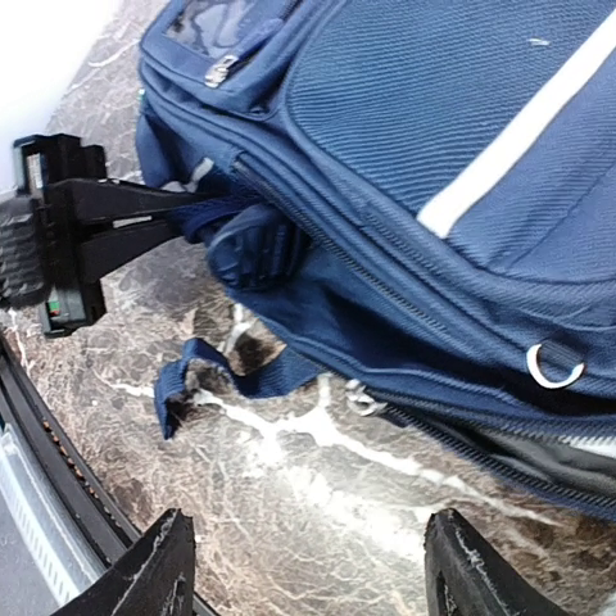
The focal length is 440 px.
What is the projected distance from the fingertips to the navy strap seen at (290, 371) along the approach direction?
Close to 3.8 in.

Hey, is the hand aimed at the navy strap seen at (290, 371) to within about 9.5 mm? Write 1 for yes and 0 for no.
0

